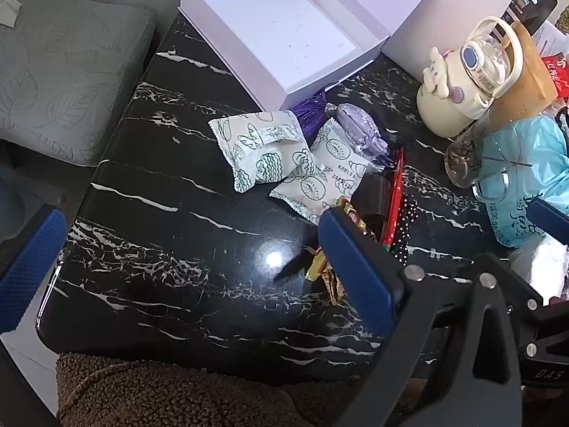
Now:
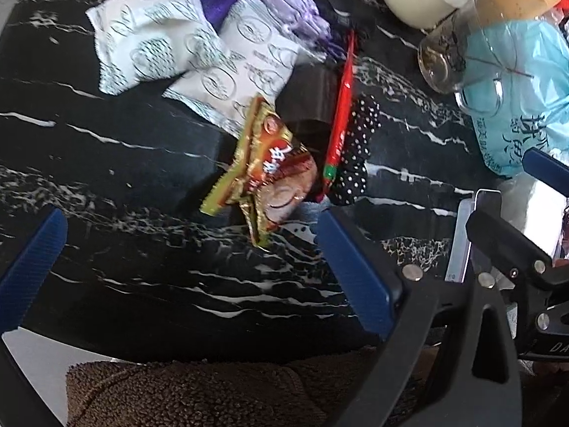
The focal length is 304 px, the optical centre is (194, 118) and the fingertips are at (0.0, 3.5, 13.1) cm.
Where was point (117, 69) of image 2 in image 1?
[245, 174]
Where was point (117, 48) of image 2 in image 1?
[245, 158]
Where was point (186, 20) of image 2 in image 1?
[296, 141]
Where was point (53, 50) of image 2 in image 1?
[175, 148]
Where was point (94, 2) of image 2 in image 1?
[210, 113]
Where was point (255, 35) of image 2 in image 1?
[339, 154]
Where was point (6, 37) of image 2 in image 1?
[126, 128]
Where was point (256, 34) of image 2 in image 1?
[340, 152]
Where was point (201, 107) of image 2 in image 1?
[297, 205]
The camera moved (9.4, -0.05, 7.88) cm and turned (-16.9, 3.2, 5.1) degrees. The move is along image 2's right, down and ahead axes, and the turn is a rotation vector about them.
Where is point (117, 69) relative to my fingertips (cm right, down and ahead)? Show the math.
Same point in image 1: (245, 174)
Lens distortion: small
Without the rotation = (245, 174) rotated by (16.9, -3.2, -5.1) degrees = (228, 80)
Parallax in x = 228 - 117 = 111 px
Pixels from centre = 228 - 194 = 34 px
Depth = (focal length * move right - pixels from centre * move ahead) / parallax = (304 * 9.4 - 34 * 7.88) / 111 = (2857.6 - 267.92) / 111 = 2589.68 / 111 = 23.3 cm
Right of the camera ~ -6.1 cm
Down from the camera ~ -3.9 cm
From the fingertips = (right, down, depth) - fingertips = (-6.1, -3.9, 23.3) - (0.0, 3.5, 13.1) = (-6.1, -7.4, 10.2) cm
Would closing now pinch that exact spot? no
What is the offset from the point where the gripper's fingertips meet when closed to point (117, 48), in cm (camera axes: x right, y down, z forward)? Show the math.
Same point in image 1: (245, 158)
Lens distortion: small
Without the rotation = (245, 158) rotated by (16.9, -3.2, -5.1) degrees = (227, 64)
Parallax in x = 227 - 117 = 110 px
Pixels from centre = 227 - 194 = 33 px
Depth = (focal length * move right - pixels from centre * move ahead) / parallax = (304 * 9.4 - 33 * 7.88) / 110 = (2857.6 - 260.04) / 110 = 2597.56 / 110 = 23.6 cm
Right of the camera ~ -6.3 cm
Down from the camera ~ -5.7 cm
From the fingertips = (right, down, depth) - fingertips = (-6.3, -5.7, 23.6) - (0.0, 3.5, 13.1) = (-6.3, -9.2, 10.5) cm
Would closing now pinch that exact spot? no
